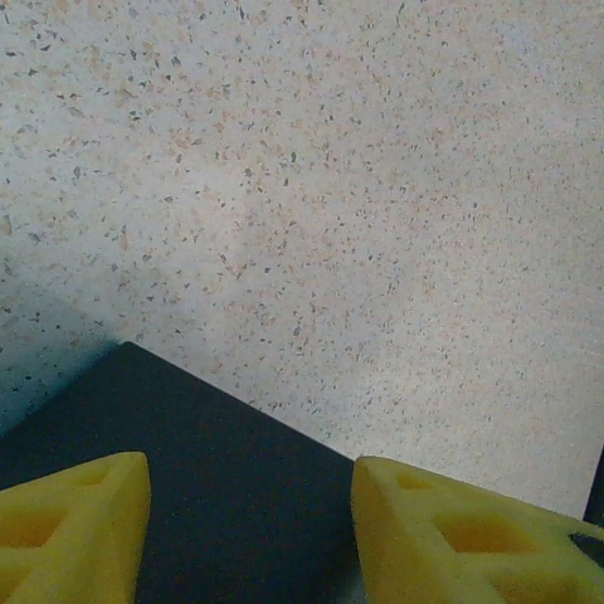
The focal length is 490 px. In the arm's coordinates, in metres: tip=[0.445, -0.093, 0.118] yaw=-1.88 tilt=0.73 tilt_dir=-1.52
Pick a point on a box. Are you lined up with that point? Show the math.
Box: pixel (194, 429)
Spot straight below the gripper: (60, 345)
Offset right in the picture ≈ 0.015 m
Offset up in the picture ≈ -0.012 m
Picture right, in the arm's axes = (cos(yaw), sin(yaw)) = (cos(-1.88), sin(-1.88)) = (-0.304, -0.953)
Picture up, in the arm's axes = (-sin(yaw), cos(yaw)) = (0.953, -0.304)
Move = offset right × picture right + offset up × picture up = 0.015 × (-0.304, -0.953) + (-0.012) × (0.953, -0.304) = (-0.016, -0.011) m
Goal = tip + move = (0.445, -0.093) + (-0.016, -0.011) = (0.429, -0.104) m
Length of the move = √((-0.016)² + (-0.011)²) = 0.019 m
Lined up (within 0.02 m)? 0.019 < 0.02, so yes
